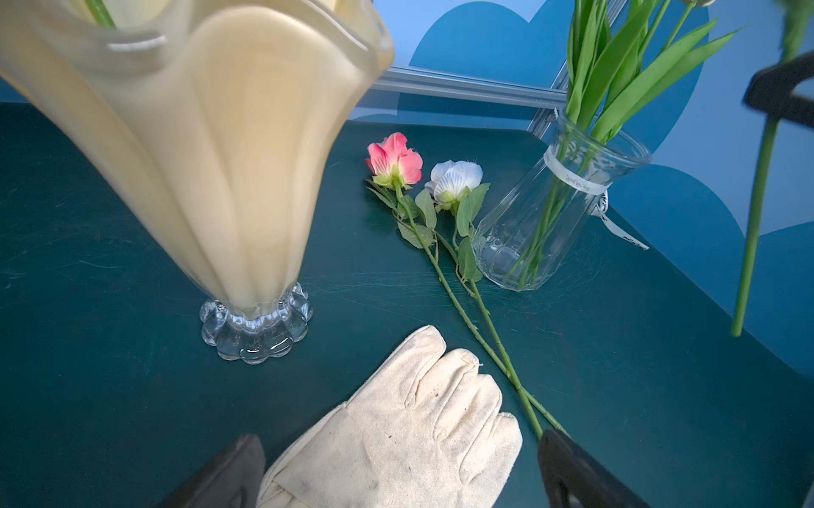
> If only the right half of the picture were kept, would the white ribbon at (564,173) be cropped out?
a) yes
b) no
b)
> In a mirror-image copy of this photo, is the cream glove at (419,443) to the right or left of the white ribbon at (564,173)?
a) right
b) left
a)
